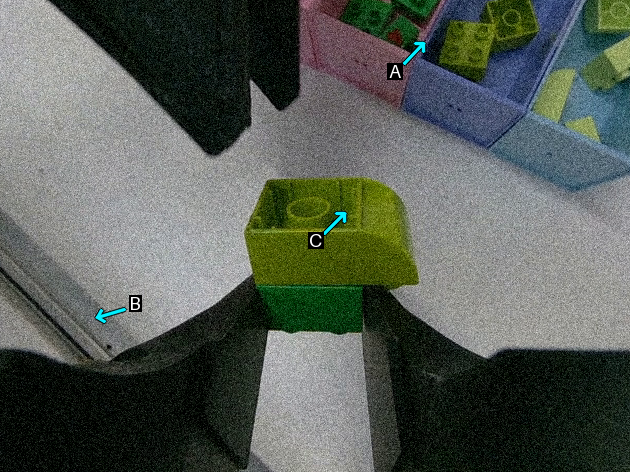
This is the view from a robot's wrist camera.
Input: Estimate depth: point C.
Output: About 13.1 cm.
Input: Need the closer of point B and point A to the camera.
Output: Point A.
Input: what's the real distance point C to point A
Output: About 17.4 cm.
